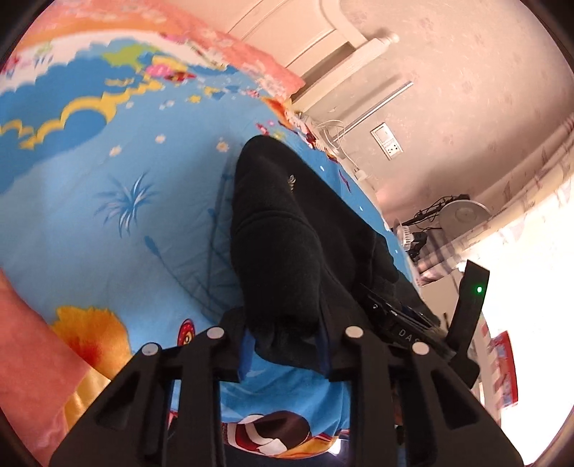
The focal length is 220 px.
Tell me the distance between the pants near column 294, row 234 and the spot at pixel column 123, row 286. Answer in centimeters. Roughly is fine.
10 centimeters
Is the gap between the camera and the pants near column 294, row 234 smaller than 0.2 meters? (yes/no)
yes
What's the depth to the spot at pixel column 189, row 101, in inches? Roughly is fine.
9 inches
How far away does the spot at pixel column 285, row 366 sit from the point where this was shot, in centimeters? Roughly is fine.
15 centimeters
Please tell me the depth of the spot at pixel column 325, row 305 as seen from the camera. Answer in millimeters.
98 millimeters
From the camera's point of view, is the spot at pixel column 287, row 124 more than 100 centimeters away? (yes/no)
no
